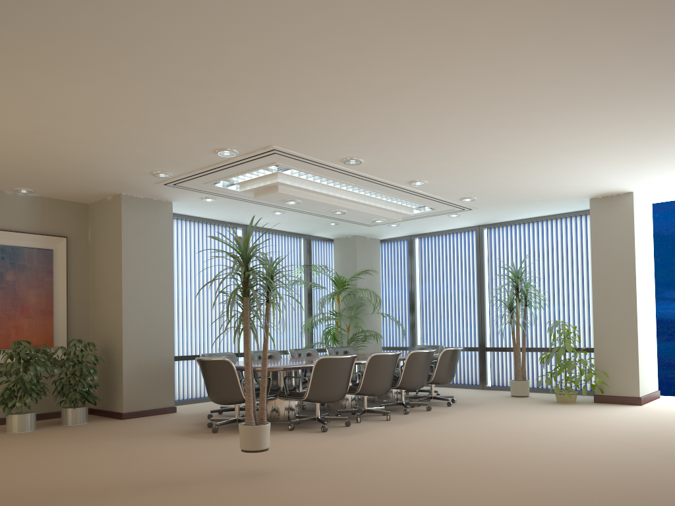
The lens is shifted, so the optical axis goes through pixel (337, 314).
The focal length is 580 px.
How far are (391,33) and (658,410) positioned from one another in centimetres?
635

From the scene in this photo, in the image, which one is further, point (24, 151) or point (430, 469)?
point (24, 151)

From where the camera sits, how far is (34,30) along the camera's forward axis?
363 centimetres

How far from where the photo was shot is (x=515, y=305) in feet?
31.6

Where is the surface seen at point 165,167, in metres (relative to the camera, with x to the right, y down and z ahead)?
(-1.97, -1.69, 6.67)

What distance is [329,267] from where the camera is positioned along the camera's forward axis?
12208 millimetres

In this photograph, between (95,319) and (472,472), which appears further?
(95,319)

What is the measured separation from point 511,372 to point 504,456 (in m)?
5.67

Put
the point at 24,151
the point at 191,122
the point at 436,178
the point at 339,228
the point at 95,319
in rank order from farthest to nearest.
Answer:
1. the point at 339,228
2. the point at 95,319
3. the point at 436,178
4. the point at 24,151
5. the point at 191,122

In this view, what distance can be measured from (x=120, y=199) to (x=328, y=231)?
4310 mm

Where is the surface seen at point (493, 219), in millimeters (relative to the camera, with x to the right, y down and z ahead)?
(2746, -1676, 10240)

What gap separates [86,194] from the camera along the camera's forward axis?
25.8 feet

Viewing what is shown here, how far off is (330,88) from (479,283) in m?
6.87

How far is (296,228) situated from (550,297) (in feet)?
15.4

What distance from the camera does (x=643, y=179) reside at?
7602mm

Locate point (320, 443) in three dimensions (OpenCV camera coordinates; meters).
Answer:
(-0.18, 1.30, 5.85)

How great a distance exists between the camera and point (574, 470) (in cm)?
457

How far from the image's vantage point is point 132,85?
175 inches

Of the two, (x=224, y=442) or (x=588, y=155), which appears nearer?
(x=224, y=442)

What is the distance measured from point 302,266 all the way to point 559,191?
16.9ft

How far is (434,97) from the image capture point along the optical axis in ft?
15.7

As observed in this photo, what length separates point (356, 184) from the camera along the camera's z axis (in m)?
7.58

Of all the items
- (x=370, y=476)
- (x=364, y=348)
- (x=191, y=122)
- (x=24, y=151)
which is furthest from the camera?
(x=364, y=348)
